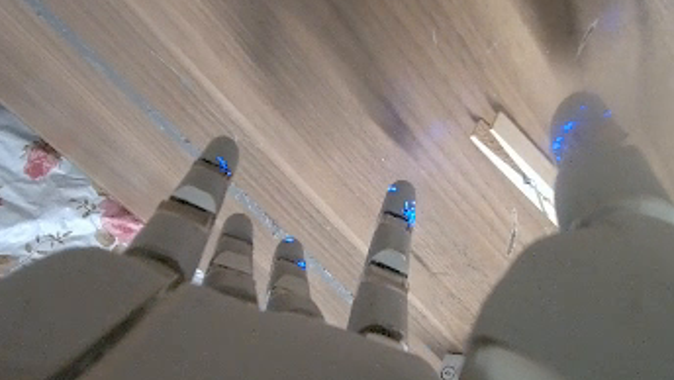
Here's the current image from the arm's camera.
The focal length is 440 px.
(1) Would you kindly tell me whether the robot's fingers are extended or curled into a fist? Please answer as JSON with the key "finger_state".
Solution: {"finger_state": "extended"}
(2) Out of the spot at (663, 59) and the spot at (522, 79), which one is the farther away?
Solution: The spot at (522, 79).
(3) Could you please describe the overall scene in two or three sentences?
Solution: A grey robotic hand is seen from its wrist, reaching over a light brown wooden surface. A pale clothespin lies on the wood near the digit on the right, and patterned fabric is visible at the left edge. Small bright blue glints show on several of the fingertips.
(4) Is the distance from the camera to the clothespin located at (516, 167) greater than the distance to the spot at (582, 73)? Write 1 for yes and 0 for no.
Solution: 1
(5) Which is nearest the camera out of the spot at (447, 120) and the spot at (140, 183)?
Solution: The spot at (447, 120).
(6) Can you tell how far the spot at (136, 73) is from the camera?
Solution: Around 301 millimetres.
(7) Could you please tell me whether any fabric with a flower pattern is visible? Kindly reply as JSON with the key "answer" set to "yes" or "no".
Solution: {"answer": "yes"}
